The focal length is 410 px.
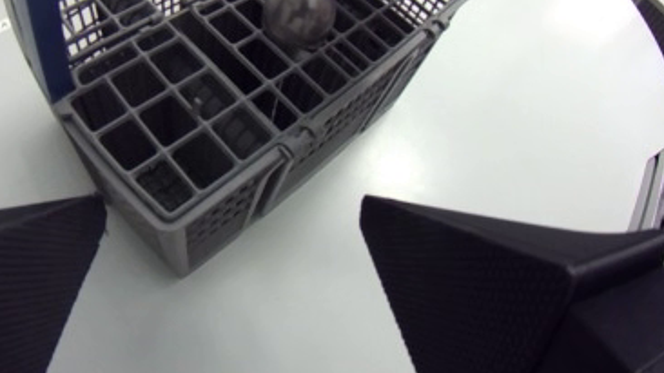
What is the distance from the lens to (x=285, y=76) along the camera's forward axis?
0.15 metres

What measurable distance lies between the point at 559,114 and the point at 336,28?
1.021 ft

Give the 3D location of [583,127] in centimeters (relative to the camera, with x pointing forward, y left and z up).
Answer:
(38.9, -28.0, 4.7)

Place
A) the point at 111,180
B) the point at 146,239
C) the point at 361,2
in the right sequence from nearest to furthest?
the point at 111,180 → the point at 361,2 → the point at 146,239

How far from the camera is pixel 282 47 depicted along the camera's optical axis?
0.16 metres

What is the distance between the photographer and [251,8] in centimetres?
16.7

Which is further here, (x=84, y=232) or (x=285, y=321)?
(x=285, y=321)

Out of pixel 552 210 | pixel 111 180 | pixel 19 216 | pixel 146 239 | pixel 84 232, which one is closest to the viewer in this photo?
pixel 19 216

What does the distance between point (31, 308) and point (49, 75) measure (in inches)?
3.31

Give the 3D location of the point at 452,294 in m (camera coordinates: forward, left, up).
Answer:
(0.083, -0.026, -0.023)

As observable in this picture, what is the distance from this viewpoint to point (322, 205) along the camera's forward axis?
10.57 inches

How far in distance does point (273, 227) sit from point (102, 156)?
145 millimetres

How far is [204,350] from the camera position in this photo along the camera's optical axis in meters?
0.21

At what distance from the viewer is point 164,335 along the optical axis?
0.685 ft

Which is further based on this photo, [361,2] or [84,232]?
[361,2]

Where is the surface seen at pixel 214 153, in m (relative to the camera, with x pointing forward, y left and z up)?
(0.136, 0.040, 0.011)

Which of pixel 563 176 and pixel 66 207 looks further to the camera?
pixel 563 176

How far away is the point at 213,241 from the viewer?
19.7cm

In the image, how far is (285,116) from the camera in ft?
0.51

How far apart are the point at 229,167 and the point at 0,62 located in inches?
9.88

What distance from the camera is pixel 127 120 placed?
124mm

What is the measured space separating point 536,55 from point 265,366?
408 millimetres
